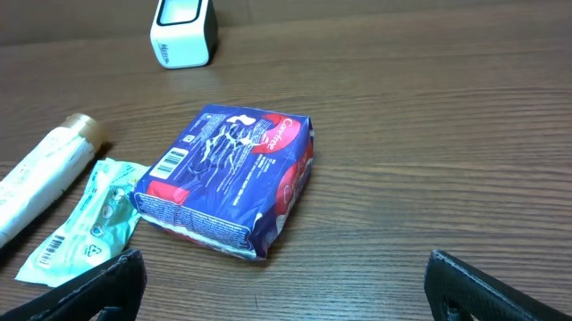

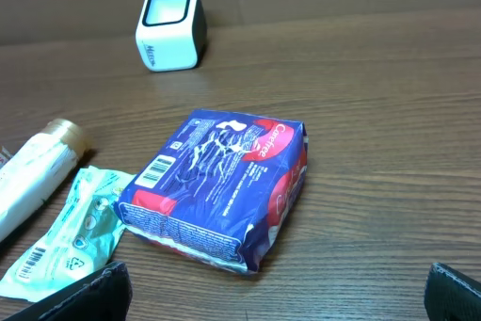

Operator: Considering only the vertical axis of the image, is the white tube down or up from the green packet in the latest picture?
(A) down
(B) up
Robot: B
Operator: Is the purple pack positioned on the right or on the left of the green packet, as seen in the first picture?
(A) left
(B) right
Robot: B
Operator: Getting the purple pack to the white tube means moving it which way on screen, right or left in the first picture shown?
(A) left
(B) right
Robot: A
